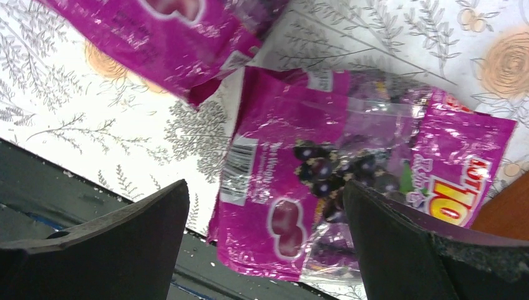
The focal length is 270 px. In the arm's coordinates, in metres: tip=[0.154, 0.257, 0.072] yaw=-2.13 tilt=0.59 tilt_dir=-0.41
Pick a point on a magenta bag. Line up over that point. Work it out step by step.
Magenta bag: at (318, 139)
Going straight down, the gripper lands at: (268, 175)
Error right in the image ≈ 0.028 m
Error up in the image ≈ 0.022 m
Image right, in the arm's axes = (cos(yaw), sin(yaw)) = (cos(-2.13), sin(-2.13)) = (-0.531, -0.848)
Image up, in the arm's axes = (-sin(yaw), cos(yaw)) = (0.848, -0.531)
Move = error right × image right + error up × image up = 0.028 × (-0.531, -0.848) + 0.022 × (0.848, -0.531) = (0.004, -0.035) m
New position = tip + move = (0.154, 0.257) + (0.004, -0.035) = (0.158, 0.222) m
Distance to move = √(0.004² + (-0.035)²) = 0.035 m
Lined up before moving (within 0.02 m)? 0.035 ≥ 0.02, so no
